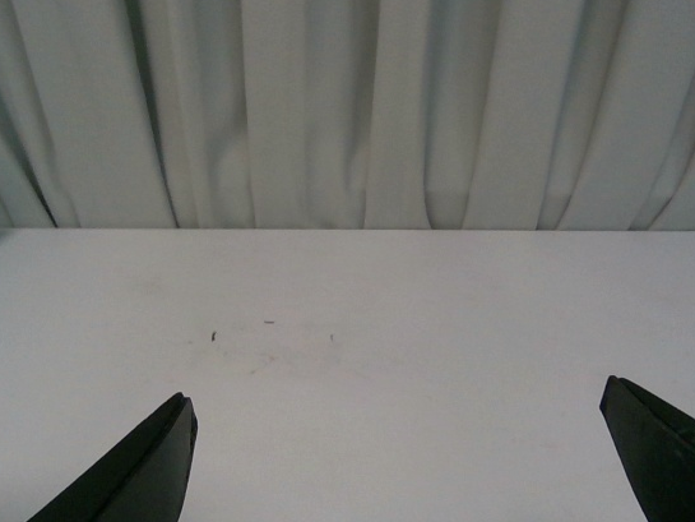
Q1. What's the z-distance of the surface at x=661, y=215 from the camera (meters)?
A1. The camera is 0.675 meters from the surface at x=661, y=215.

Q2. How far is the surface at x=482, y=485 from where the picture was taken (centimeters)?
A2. Approximately 37.4 centimeters.

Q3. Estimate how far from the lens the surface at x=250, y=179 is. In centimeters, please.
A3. Looks like 62.8 centimeters.

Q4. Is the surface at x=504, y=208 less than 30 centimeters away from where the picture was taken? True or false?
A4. false

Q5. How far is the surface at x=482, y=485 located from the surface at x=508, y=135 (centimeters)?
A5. Just about 39.2 centimeters.

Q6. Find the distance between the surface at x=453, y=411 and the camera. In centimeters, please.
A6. 43.9 centimeters from the camera.

